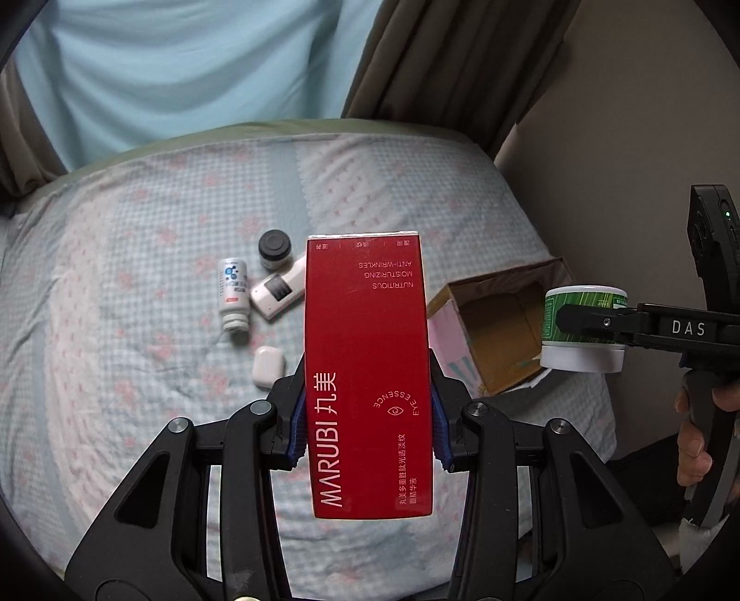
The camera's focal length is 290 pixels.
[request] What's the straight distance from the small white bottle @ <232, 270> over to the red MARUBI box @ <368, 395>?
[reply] 370 millimetres
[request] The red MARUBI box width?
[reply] 38 millimetres
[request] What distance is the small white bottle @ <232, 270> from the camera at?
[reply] 387 millimetres
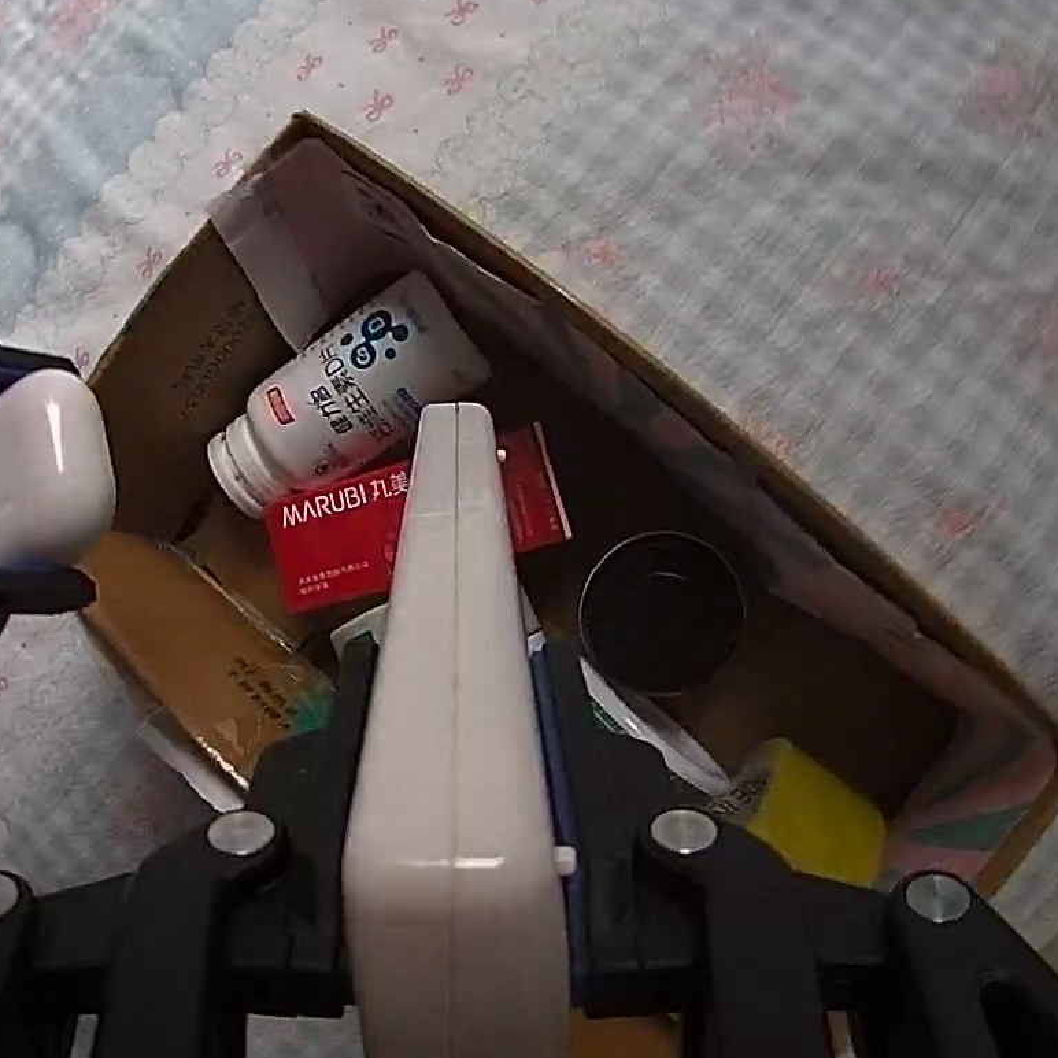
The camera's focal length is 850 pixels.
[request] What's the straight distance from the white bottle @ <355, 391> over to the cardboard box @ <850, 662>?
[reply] 203 millimetres
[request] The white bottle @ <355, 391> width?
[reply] 47 millimetres
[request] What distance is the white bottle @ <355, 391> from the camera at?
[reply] 290 millimetres
